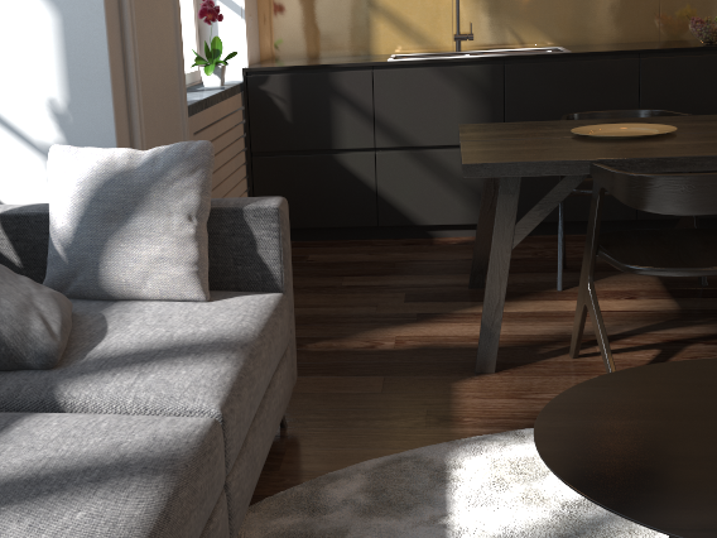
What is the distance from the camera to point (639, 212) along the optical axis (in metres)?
5.54

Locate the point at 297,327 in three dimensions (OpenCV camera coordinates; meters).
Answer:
(-0.23, 0.22, 4.20)

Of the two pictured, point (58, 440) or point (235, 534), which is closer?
point (58, 440)

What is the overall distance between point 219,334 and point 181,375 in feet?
0.99

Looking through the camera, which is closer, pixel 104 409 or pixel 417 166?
pixel 104 409

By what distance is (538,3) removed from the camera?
602 cm

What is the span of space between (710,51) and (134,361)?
3.81 metres

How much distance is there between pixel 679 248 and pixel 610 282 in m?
1.22

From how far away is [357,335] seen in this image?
4.07m

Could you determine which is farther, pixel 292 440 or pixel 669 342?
pixel 669 342

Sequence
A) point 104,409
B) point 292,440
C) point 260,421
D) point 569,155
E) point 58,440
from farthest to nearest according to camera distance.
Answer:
point 569,155 > point 292,440 > point 260,421 > point 104,409 > point 58,440

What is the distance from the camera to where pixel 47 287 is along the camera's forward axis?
2.73 metres

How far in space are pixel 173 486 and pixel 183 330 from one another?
84 centimetres

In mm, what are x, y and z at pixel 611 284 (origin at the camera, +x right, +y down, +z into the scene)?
(1030, 65, 4649)

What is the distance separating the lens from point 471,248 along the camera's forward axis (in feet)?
17.8

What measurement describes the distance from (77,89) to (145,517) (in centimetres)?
201

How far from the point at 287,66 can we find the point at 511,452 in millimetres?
3027

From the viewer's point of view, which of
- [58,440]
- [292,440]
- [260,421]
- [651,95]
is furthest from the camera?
[651,95]

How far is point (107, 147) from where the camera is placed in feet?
11.4

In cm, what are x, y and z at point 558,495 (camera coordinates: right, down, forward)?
(48, 54, 270)

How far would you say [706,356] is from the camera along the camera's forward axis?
12.2ft

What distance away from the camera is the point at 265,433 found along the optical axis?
2.66 metres

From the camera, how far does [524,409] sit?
3.29 m
